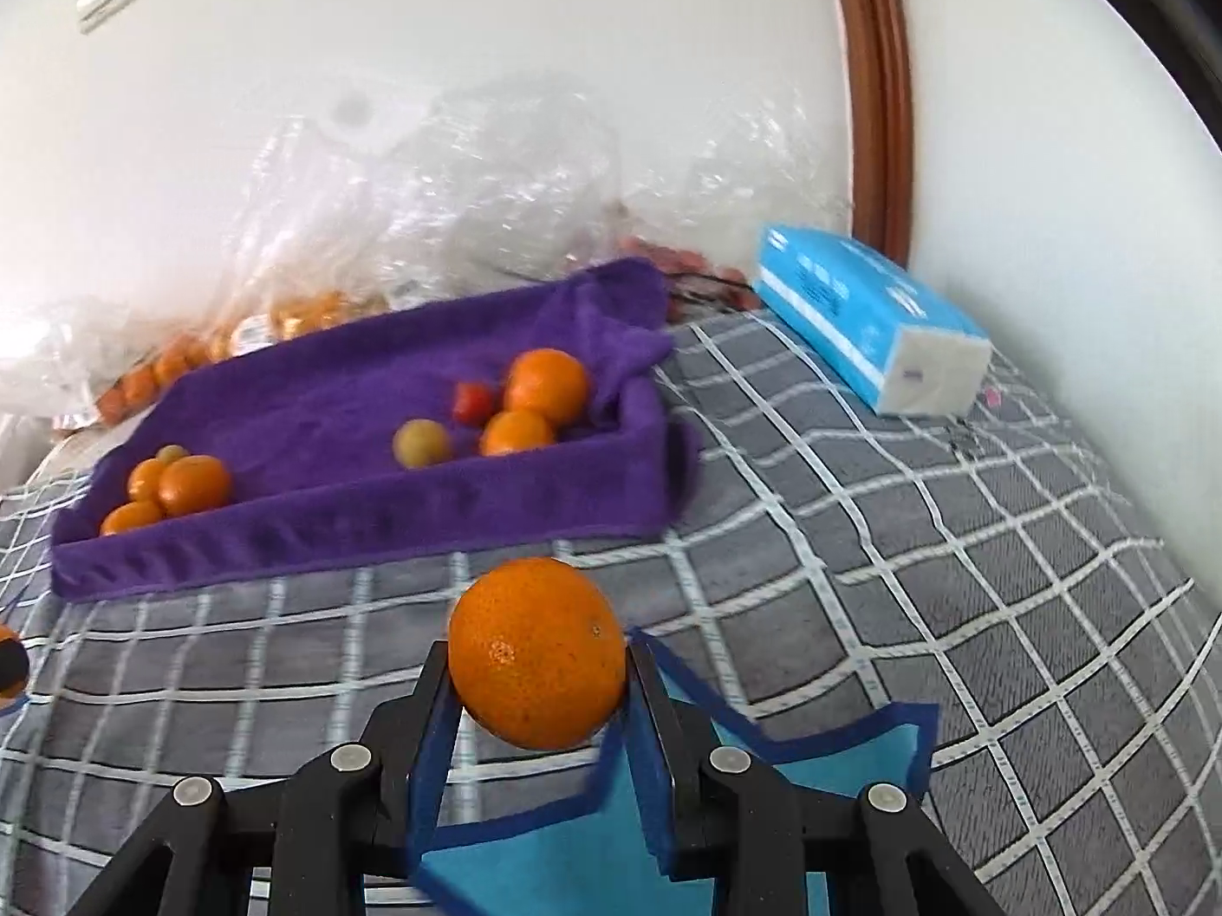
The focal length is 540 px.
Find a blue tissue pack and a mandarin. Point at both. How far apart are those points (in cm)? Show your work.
Blue tissue pack: pixel (908, 353), depth ≈ 21.0 cm
Mandarin: pixel (537, 650), depth ≈ 9.4 cm
Gap in the image plane ≈ 21.1 cm
Depth gap = 21.0 - 9.4 = 11.6 cm
Total distance = √(gap in the image plane² + depth gap²) = √(21.1² + 11.6²) = 24.1 cm
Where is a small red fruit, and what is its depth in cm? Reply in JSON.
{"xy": [475, 403], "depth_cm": 26.6}
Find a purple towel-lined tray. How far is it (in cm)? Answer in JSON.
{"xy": [302, 419], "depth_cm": 31.7}
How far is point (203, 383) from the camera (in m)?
0.34
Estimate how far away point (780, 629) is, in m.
0.16
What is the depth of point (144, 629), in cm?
20.1
